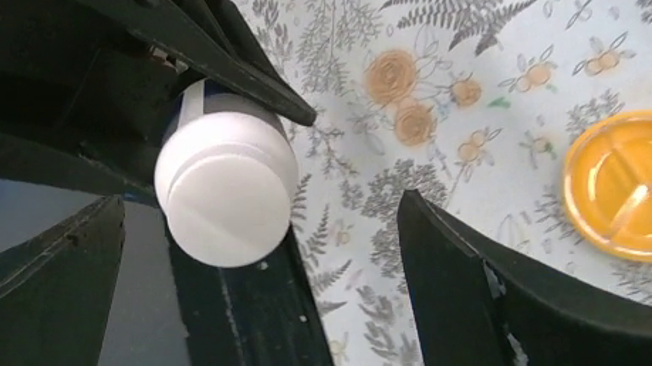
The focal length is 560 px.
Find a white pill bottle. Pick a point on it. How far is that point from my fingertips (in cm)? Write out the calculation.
Where the fingertips would meet: pixel (262, 207), depth ≈ 14.9 cm
White pill bottle: pixel (227, 168), depth ≈ 17.0 cm
Ahead = object depth - fingertip depth = 17.0 - 14.9 = 2.1 cm
Right of the fingertips ≈ -1.1 cm
Down from the fingertips ≈ -0.9 cm
Straight-line distance = √(ahead² + right² + down²) = √(2.1² + (-1.1)² + (-0.9)²) = 2.5 cm
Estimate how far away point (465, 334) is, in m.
0.101
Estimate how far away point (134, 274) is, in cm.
52.0
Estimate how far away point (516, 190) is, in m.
0.321
